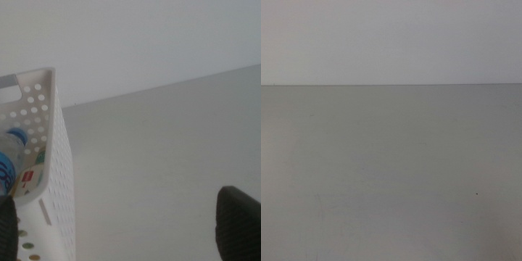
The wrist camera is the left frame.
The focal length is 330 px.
- fingers to the green-white label near column 31, row 174 how far
Use a full sentence.
- From the end effector fingertips to the green-white label near column 31, row 174 it is 34.3 cm.
